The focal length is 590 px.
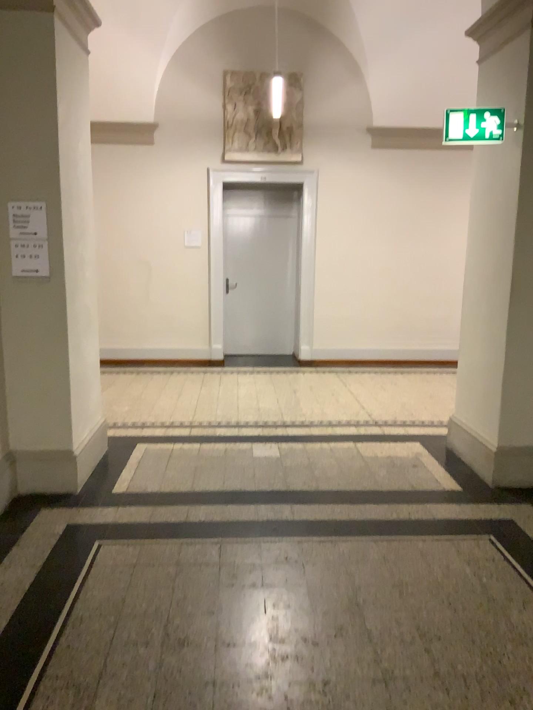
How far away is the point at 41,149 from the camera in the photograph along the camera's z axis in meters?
3.36

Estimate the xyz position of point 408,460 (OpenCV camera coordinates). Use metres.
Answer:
(1.00, 0.79, 4.15)

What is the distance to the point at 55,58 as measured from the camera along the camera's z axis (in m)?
3.29

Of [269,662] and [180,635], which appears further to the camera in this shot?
[180,635]

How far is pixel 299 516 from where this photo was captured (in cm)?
329

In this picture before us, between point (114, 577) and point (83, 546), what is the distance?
0.35 meters

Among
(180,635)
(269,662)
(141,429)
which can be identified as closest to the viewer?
(269,662)

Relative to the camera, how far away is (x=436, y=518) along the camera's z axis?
10.8 feet

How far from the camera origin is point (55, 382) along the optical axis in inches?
141

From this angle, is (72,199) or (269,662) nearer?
(269,662)

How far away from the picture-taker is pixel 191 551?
292cm

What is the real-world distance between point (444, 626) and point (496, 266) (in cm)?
244

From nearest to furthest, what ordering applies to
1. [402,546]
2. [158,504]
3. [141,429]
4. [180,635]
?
1. [180,635]
2. [402,546]
3. [158,504]
4. [141,429]

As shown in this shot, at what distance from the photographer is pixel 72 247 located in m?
3.51

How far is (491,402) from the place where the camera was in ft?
12.7

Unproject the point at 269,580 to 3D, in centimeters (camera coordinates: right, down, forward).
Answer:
(2, 105, 268)

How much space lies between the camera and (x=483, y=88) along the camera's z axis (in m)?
3.83

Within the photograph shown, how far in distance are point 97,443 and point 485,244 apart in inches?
121

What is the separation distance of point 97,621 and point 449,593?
150cm

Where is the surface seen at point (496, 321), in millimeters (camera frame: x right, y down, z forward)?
(1552, -171, 3963)

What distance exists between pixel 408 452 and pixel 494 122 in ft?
7.49

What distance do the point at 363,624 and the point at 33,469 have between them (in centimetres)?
223
